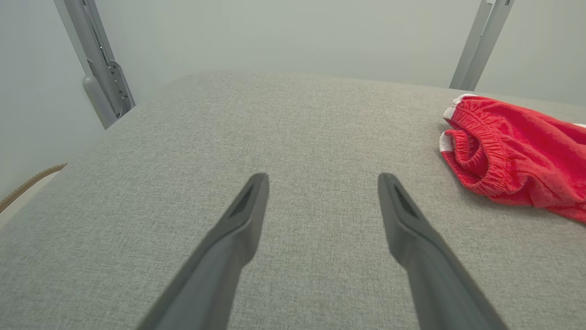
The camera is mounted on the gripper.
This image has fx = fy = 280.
1. Could you estimate how far the point at (448,278) is from the camera? I need it in m. Round it.
0.06 m
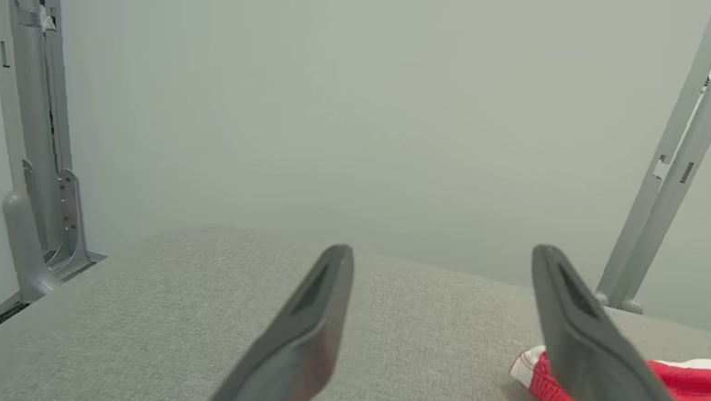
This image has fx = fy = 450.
2. Could you estimate how far the point at (6,62) is from the camera? I need it in m. Round it.
0.67 m
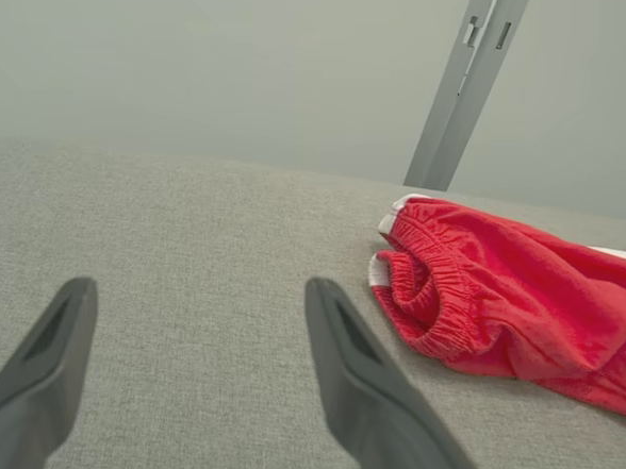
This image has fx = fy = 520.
3. Could you estimate how far the point at (585,56) is from the camera? I need it in m. Round it.
0.83 m
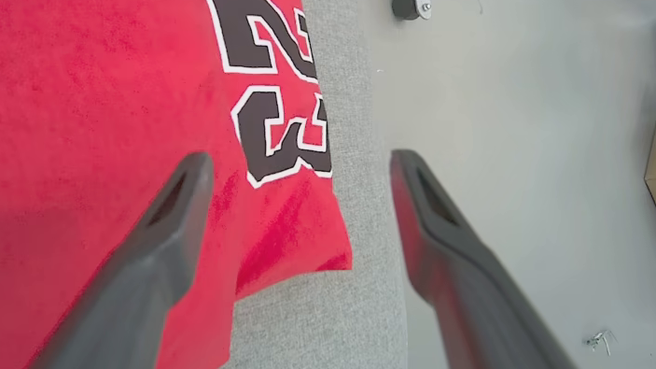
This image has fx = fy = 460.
4. Could you estimate how far the point at (463,106) is from the camera? I need it in m. Round it.
1.10 m
